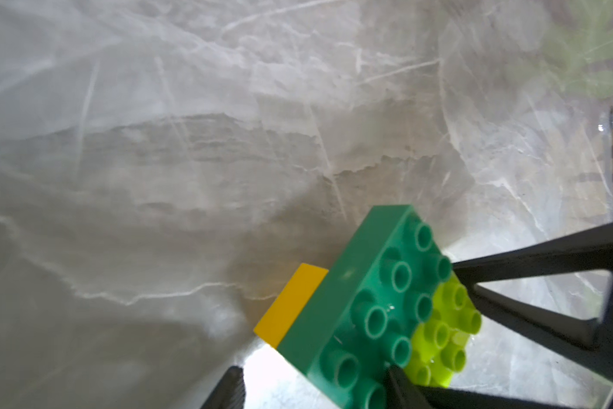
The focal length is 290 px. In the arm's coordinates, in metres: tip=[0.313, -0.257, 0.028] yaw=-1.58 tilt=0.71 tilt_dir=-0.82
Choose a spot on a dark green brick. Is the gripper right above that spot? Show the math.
Dark green brick: pixel (370, 313)
Spot straight below the gripper: (311, 385)
Offset right in the picture ~ 0.011 m
Offset up in the picture ~ 0.024 m
Picture right, in the arm's axes = (cos(yaw), sin(yaw)) = (cos(-1.58), sin(-1.58)) = (-0.009, -1.000)
Picture up, in the arm's axes = (-sin(yaw), cos(yaw)) = (1.000, -0.009)
Move = offset right * picture right + offset up * picture up = 0.011 * (-0.009, -1.000) + 0.024 * (1.000, -0.009) = (0.024, -0.011) m
Goal = tip + move = (0.313, -0.257) + (0.024, -0.011) = (0.337, -0.268) m
Distance to move = sqrt(0.024**2 + (-0.011)**2) = 0.026 m
Lined up (within 0.02 m)? 0.026 >= 0.02, so no
